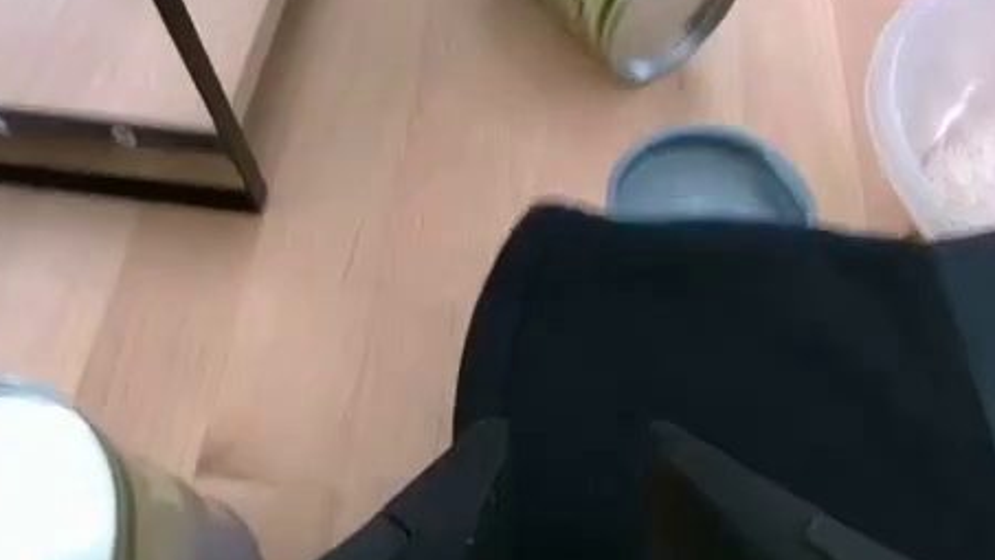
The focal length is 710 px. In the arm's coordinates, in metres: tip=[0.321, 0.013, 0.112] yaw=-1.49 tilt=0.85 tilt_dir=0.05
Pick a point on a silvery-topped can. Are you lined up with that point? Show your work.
Silvery-topped can: pixel (640, 1)
Going straight down, the gripper lands at: (550, 534)
Offset right in the image ~ 0.041 m
Offset up in the image ~ 0.207 m
Image right, in the arm's axes = (cos(yaw), sin(yaw)) = (cos(-1.49), sin(-1.49)) = (0.081, -0.997)
Image up, in the arm's axes = (-sin(yaw), cos(yaw)) = (0.997, 0.081)
Move = offset right * image right + offset up * image up = 0.041 * (0.081, -0.997) + 0.207 * (0.997, 0.081) = (0.210, -0.024) m
New position = tip + move = (0.321, 0.013) + (0.210, -0.024) = (0.531, -0.011) m
Distance to move = sqrt(0.210**2 + (-0.024)**2) = 0.211 m
Lined up (within 0.02 m)? 0.211 >= 0.02, so no
